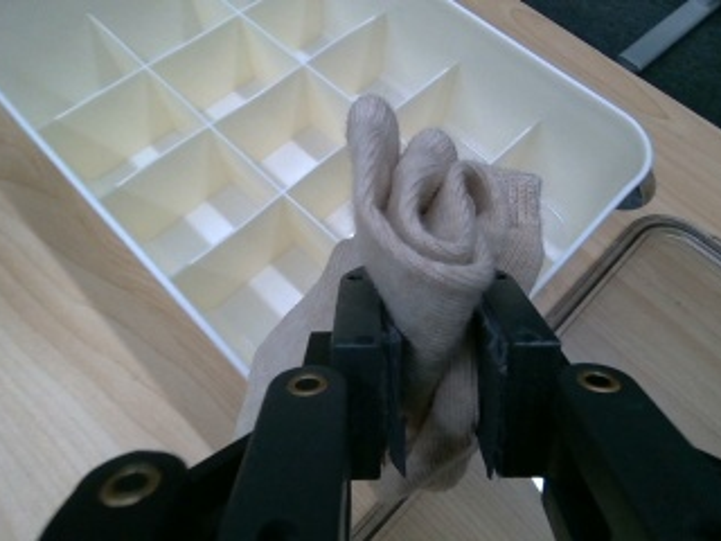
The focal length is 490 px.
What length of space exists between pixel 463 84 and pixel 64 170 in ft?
0.683

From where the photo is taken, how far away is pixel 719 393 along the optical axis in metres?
0.242

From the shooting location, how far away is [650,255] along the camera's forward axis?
275 mm

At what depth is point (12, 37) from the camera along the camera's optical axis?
26.2cm

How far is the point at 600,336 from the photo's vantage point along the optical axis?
254 millimetres

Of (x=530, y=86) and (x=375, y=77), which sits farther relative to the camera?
(x=375, y=77)

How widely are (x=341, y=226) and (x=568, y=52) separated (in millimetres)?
217

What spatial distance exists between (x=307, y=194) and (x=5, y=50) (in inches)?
6.95

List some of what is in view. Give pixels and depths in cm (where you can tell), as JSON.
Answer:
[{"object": "rolled beige sock", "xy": [433, 226]}, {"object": "tray", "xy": [591, 107], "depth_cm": 23.0}]

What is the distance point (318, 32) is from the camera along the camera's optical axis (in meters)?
0.342

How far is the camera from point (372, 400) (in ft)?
0.240

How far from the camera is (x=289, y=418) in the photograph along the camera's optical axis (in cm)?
6.2

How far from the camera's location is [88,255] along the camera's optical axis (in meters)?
0.273

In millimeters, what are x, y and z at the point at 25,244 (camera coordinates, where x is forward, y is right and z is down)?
(276, -185, -14)

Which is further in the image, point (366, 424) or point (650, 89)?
point (650, 89)

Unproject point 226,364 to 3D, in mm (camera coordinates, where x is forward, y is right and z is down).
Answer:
(248, -67, 47)

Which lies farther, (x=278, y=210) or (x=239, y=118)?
(x=239, y=118)

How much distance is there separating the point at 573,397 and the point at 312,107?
0.264m
